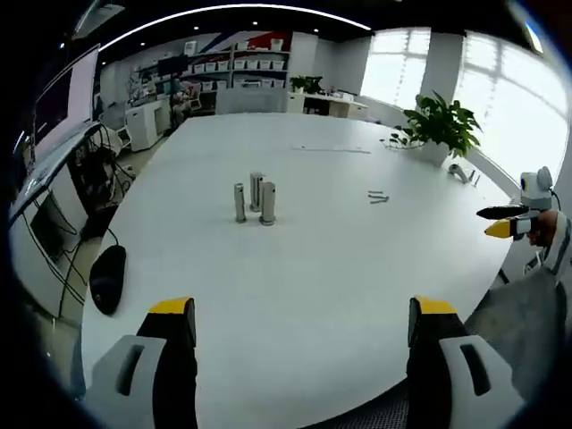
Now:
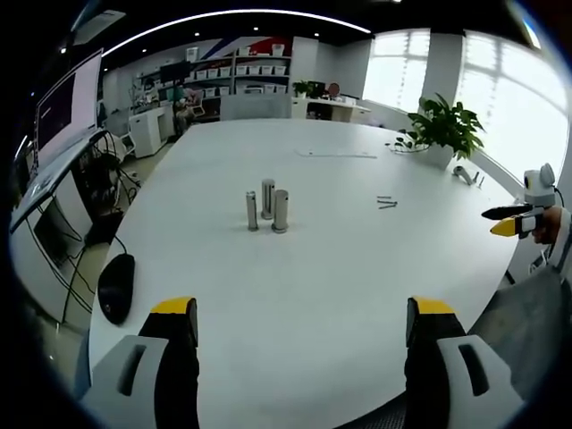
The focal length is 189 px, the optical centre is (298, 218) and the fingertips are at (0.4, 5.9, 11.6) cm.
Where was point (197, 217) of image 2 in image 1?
[187, 210]
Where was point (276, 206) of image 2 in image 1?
[264, 199]
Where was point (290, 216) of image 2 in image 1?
[278, 209]
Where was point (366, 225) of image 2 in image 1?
[358, 220]
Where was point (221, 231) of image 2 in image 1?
[210, 223]
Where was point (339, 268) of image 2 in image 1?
[329, 263]
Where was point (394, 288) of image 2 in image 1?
[388, 286]
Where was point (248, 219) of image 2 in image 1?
[235, 211]
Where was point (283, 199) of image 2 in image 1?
[271, 191]
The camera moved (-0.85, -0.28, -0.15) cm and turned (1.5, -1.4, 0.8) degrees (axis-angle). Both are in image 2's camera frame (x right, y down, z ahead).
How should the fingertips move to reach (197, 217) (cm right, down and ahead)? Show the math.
Match in image 1: (187, 210)
Lens distortion: too large to triangulate
Depth by eye ≈ 29.5 cm
Right of the camera ≈ -17.6 cm
Down from the camera ≈ -0.1 cm
From the fingertips = (right, down, depth) - fingertips = (-17.6, -0.1, 29.5) - (0.4, 5.9, 11.6) = (-18.0, -6.0, 17.9) cm
Between the fingers? no
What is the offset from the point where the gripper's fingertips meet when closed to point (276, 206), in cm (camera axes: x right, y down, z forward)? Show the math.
Match in image 1: (264, 199)
Lens distortion: small
Corrected for the turn = (264, 199) rotated by (-1.5, 1.4, -0.8) degrees = (269, 204)
Disparity in x = 269 - 276 = -7 px, too small to triangulate
Depth by eye ≈ 26.4 cm
Right of the camera = (x - centre x) * depth / focal length = (276 - 298) * 26.4 / 189 = -3.1 cm
Down from the camera = (y - centre y) * depth / focal length = (206 - 218) * 26.4 / 189 = -1.7 cm
From the fingertips = (right, down, depth) - fingertips = (-3.1, -1.7, 26.4) - (0.4, 5.9, 11.6) = (-3.5, -7.6, 14.8) cm
Between the fingers? no
